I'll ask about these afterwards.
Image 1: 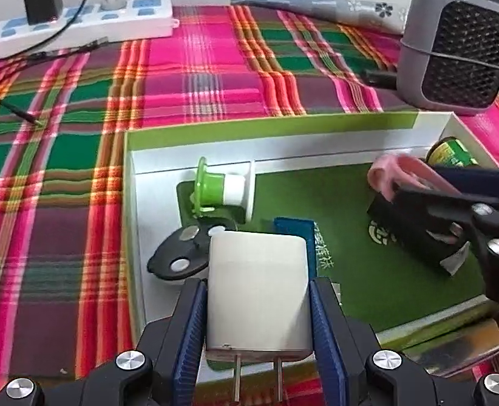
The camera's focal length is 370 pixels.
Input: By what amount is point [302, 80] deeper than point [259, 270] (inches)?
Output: Looks like 7.7in.
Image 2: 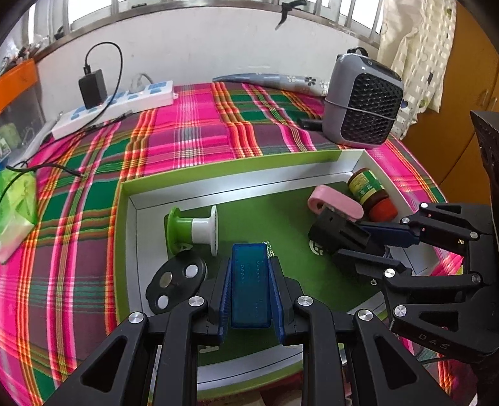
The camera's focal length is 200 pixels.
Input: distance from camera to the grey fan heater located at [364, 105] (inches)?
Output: It's roughly 7.7in from the lens.
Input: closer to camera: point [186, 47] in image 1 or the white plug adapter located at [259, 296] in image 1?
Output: I'd say the white plug adapter located at [259, 296] in image 1.
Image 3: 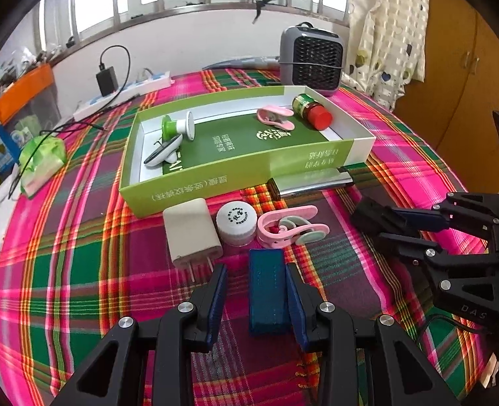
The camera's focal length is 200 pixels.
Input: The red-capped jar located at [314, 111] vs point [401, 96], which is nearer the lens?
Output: The red-capped jar located at [314, 111], it seems.
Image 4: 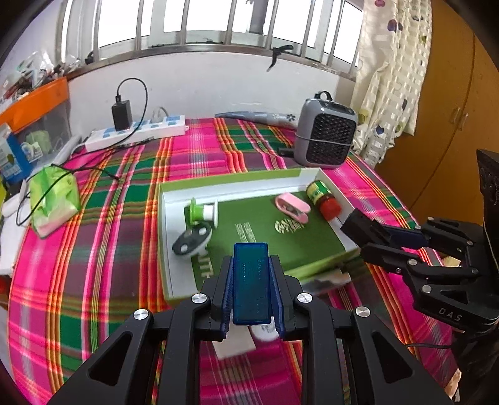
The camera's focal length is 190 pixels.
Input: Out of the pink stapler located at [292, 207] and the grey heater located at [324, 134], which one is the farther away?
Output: The grey heater sits farther back.
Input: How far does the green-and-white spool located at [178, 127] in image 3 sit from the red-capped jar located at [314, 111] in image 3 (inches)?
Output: It's about 6.1in.
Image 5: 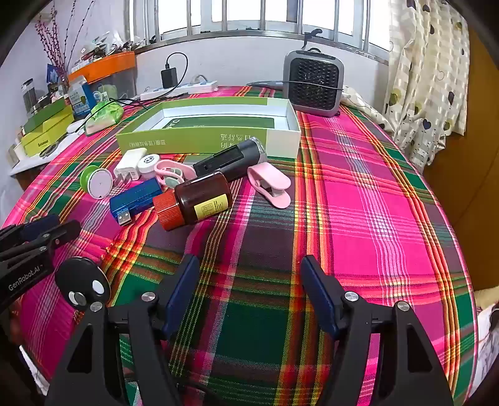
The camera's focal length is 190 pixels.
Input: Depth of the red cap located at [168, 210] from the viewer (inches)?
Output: Its depth is about 4.9in.
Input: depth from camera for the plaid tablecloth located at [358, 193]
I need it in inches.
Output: It's roughly 6.8in from the lens.
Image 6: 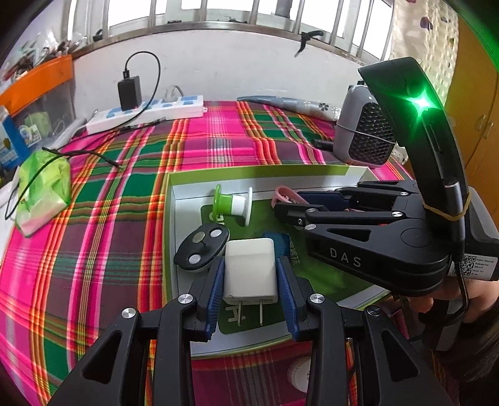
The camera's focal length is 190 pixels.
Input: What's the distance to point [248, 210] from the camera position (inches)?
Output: 5.9in or so.
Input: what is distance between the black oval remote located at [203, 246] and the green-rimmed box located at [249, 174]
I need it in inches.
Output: They're about 3.3in apart.
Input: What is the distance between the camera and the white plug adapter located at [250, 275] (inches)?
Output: 4.2in, roughly.
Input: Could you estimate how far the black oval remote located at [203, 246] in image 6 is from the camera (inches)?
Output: The camera is 5.2in from the black oval remote located at [203, 246] in image 6.
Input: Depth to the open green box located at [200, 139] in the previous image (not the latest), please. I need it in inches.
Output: 8.0in, roughly.
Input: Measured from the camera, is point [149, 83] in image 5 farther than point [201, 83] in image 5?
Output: Yep.
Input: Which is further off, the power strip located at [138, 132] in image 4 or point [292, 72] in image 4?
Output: Point [292, 72] in image 4 is more distant.
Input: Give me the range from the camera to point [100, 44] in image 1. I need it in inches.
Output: 13.7in from the camera.
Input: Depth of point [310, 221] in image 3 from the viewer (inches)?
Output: Looks like 5.9in.
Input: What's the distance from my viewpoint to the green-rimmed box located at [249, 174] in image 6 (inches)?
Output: Estimated at 7.2in.
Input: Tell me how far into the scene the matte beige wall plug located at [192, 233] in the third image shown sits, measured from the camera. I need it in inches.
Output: 4.8in, roughly.
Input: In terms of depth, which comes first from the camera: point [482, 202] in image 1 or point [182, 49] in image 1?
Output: I'd say point [482, 202] in image 1.
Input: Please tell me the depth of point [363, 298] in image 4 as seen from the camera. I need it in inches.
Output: It's roughly 7.1in from the lens.
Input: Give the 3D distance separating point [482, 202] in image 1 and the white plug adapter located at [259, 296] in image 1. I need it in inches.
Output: Approximately 3.6in.
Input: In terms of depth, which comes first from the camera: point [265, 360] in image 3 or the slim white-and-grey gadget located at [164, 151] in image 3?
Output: Point [265, 360] in image 3.
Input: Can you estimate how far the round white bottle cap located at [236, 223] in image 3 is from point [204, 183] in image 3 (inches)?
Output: The distance is about 1.7in.
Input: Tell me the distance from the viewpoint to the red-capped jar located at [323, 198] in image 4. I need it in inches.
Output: Looks like 9.7in.
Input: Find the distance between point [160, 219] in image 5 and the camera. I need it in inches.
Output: 4.9in, roughly.
